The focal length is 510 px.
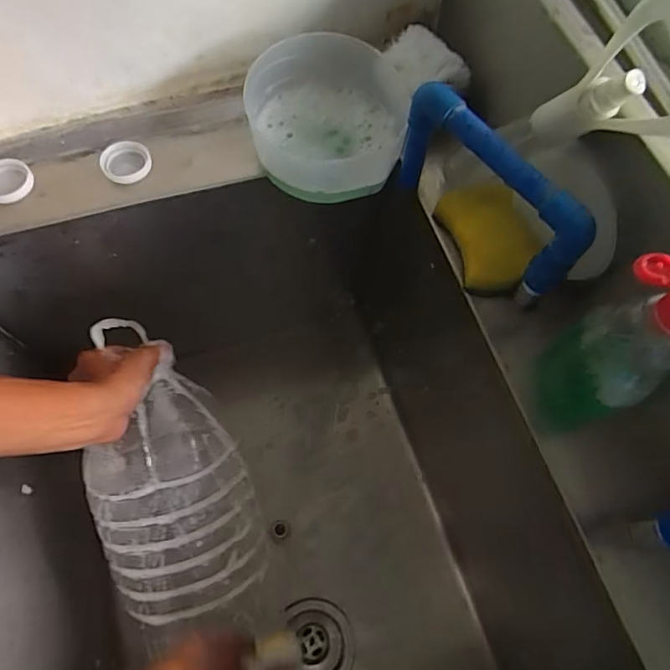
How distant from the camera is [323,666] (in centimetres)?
69.0

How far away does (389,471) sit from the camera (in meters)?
0.765

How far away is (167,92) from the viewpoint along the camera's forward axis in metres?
0.508

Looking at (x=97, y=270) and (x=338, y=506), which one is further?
(x=338, y=506)

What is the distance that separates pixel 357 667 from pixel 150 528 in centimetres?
36.6

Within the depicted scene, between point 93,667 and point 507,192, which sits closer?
point 507,192

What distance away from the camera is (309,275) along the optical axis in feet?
2.459

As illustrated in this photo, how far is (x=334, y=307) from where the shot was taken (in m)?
0.834

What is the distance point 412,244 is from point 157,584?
0.523m

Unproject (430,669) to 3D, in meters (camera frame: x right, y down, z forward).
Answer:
(0.126, 0.443, 0.670)

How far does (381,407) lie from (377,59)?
0.502m

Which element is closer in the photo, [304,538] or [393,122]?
[393,122]

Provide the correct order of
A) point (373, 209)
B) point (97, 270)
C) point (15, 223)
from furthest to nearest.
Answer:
point (373, 209)
point (97, 270)
point (15, 223)

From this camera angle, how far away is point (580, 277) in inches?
16.69

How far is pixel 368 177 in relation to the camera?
466 millimetres

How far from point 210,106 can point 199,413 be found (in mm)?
315

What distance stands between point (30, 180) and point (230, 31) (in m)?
0.240

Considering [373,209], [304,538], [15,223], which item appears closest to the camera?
[15,223]

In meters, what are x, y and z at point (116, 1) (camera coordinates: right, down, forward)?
(-0.180, -0.275, 0.416)

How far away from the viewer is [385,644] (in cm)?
67.3

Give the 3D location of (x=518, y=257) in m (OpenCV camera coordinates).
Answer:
(0.160, -0.067, 0.440)

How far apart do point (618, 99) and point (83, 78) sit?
442 millimetres

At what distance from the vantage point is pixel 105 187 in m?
0.480
